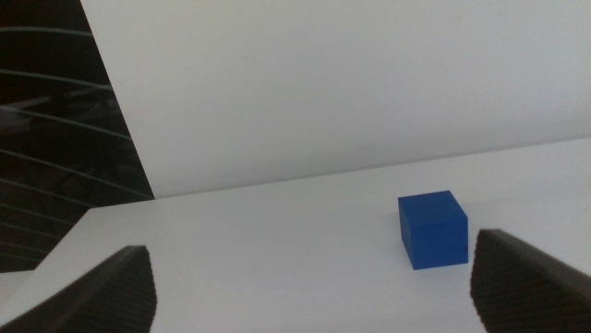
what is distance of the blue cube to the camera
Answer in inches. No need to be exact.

15

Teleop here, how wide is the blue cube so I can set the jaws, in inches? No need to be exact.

2

